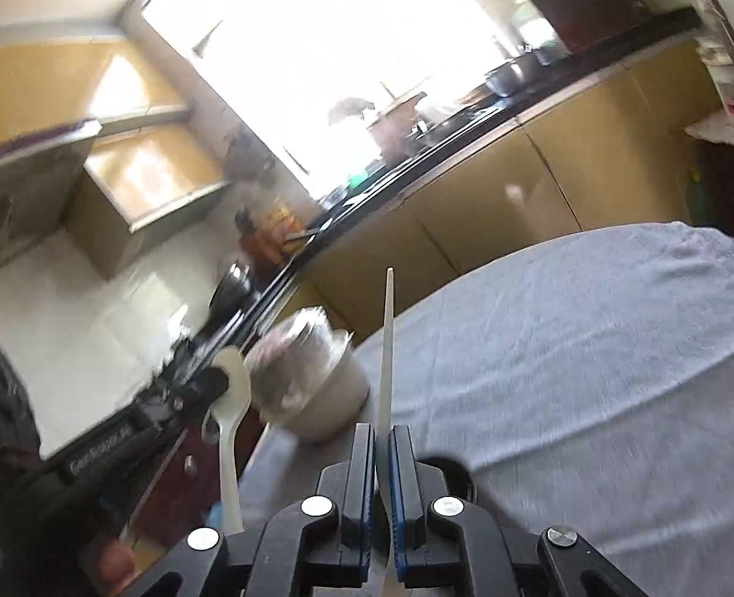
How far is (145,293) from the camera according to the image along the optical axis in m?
1.322

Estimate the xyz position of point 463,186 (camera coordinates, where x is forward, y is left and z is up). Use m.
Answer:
(1.016, -0.276, 0.331)

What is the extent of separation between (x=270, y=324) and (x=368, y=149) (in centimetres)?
103.5

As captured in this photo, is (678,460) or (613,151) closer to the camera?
(678,460)

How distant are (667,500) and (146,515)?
2.261 feet

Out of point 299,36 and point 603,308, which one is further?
point 299,36

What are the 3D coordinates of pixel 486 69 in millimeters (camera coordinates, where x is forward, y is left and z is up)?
(1342, -511, 1030)

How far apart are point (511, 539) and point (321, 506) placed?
43 millimetres

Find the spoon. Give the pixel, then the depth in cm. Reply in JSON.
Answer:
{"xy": [231, 394], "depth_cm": 19.8}

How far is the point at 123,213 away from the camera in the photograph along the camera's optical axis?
1.042m

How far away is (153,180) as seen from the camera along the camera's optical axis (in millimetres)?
1233

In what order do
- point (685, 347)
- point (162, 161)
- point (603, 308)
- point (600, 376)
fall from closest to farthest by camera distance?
1. point (685, 347)
2. point (600, 376)
3. point (603, 308)
4. point (162, 161)

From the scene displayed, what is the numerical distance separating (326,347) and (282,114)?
4.948 ft

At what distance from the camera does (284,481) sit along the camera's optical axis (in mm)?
491

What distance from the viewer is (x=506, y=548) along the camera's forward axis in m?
0.056

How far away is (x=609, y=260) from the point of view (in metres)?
0.385

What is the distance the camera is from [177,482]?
1.772ft

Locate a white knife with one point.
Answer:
(386, 347)

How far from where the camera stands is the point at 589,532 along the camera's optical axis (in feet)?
0.577
